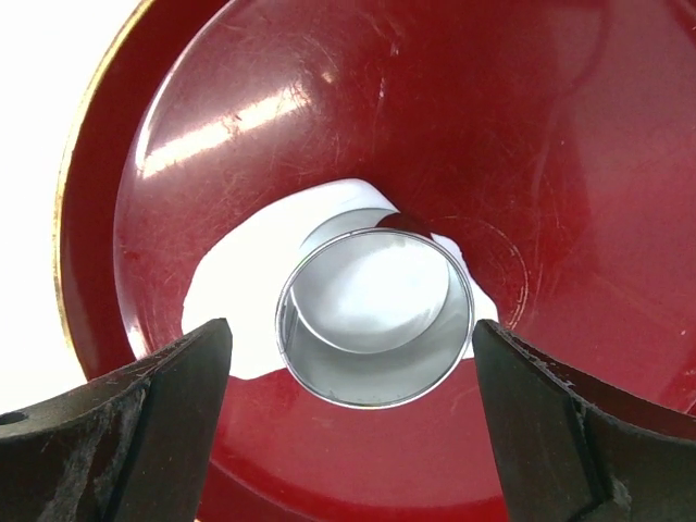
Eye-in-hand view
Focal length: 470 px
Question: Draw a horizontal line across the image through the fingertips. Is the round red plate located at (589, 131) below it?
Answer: No.

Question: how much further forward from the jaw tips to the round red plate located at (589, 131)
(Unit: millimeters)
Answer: Only counting the approach direction, the round red plate located at (589, 131) is forward of the fingertip plane by 79 mm.

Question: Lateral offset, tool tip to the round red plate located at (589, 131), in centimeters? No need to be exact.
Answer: Measured left/right from the fingertips, the round red plate located at (589, 131) sits 9 cm to the right.

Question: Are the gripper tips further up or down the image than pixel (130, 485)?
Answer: In the image, the gripper tips appear further up.

